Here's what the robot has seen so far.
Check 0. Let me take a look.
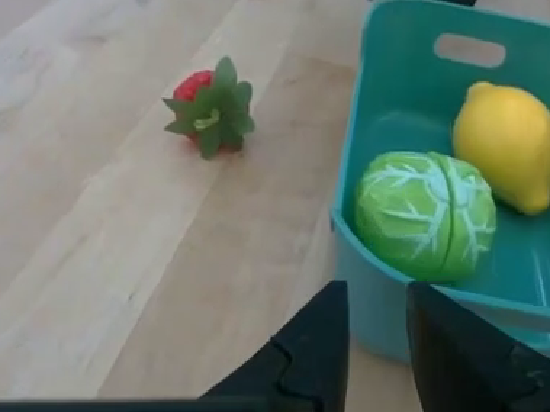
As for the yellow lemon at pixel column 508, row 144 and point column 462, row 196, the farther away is the yellow lemon at pixel column 508, row 144.
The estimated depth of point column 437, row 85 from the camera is twenty-three centimetres.
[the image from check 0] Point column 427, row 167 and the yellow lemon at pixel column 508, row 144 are six centimetres apart.
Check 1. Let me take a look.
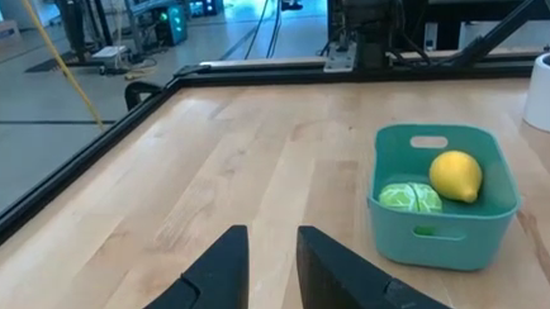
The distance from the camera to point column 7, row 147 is two hundred seventy-one centimetres.
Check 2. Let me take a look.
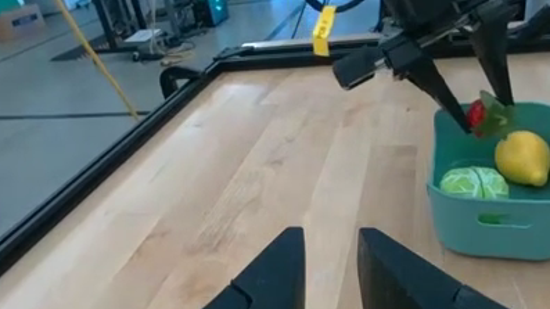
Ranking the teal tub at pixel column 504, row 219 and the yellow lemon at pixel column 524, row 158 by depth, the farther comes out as the yellow lemon.
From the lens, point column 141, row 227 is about forty-three centimetres away.
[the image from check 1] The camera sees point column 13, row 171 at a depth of two hundred thirty-seven centimetres.
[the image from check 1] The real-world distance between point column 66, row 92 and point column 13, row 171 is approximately one hundred sixty-one centimetres.
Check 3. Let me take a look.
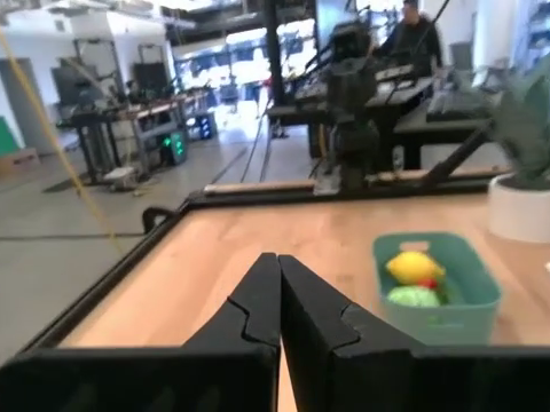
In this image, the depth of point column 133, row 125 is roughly four hundred forty-four centimetres.
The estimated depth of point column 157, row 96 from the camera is four hundred ninety-five centimetres.
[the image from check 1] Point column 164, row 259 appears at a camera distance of thirty-six centimetres.
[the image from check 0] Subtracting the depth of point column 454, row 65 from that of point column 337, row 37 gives eight centimetres.
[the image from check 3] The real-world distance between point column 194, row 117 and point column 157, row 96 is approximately fifty-six centimetres.
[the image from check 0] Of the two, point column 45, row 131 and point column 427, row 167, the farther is point column 45, row 131.
